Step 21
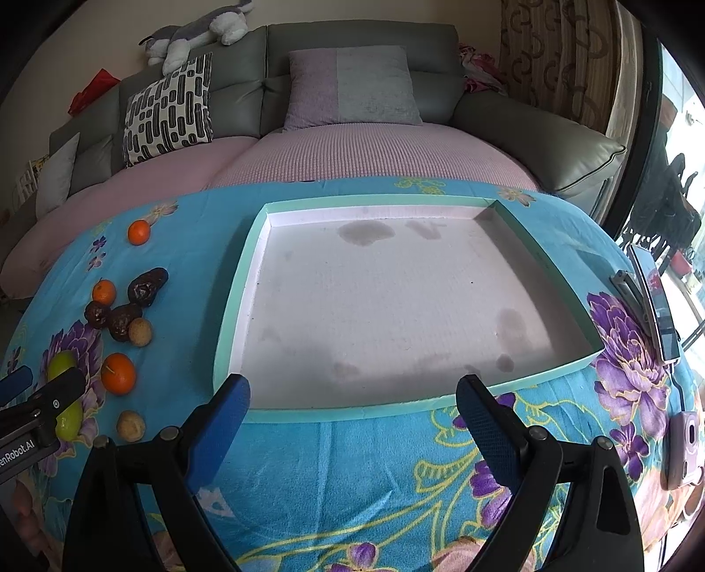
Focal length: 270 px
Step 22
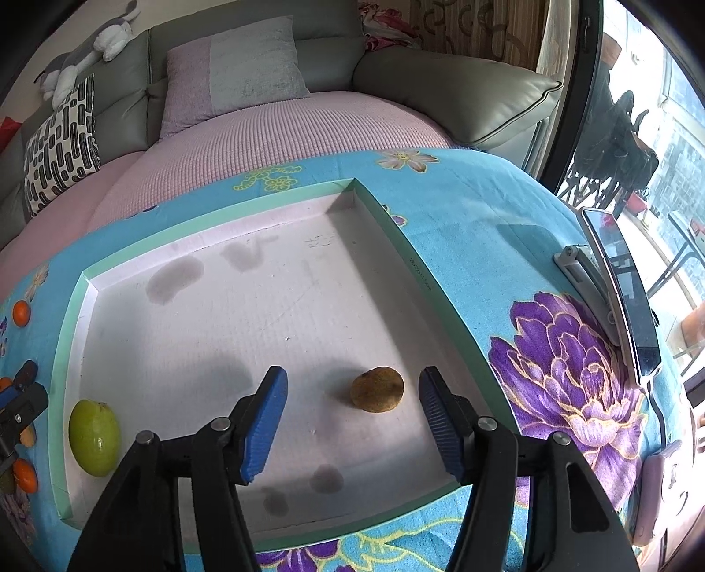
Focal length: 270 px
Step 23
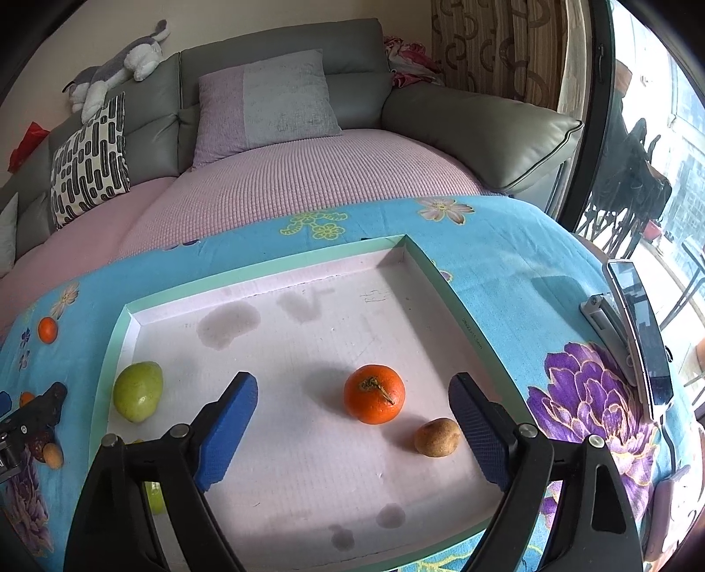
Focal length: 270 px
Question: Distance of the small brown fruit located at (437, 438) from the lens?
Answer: 125 mm

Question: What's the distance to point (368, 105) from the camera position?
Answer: 694 mm

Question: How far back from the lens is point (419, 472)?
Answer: 128 mm

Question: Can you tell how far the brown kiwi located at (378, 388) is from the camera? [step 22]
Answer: 120 mm

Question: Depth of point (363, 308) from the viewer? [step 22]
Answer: 168 mm

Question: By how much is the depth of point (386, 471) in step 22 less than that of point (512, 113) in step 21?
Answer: 411 mm

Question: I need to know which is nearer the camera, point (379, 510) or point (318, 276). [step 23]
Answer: point (379, 510)

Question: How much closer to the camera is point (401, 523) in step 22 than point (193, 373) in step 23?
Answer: 81 mm

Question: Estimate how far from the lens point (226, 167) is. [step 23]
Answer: 487 mm

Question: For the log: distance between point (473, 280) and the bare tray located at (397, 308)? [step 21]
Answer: 82 mm

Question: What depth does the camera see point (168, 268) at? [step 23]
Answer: 268 mm

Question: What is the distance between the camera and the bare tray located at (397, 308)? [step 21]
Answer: 209 mm

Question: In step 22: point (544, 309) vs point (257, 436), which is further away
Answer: point (544, 309)

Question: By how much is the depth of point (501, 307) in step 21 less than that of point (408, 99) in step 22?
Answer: 253 mm

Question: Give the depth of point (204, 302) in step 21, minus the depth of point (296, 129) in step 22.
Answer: -142 mm

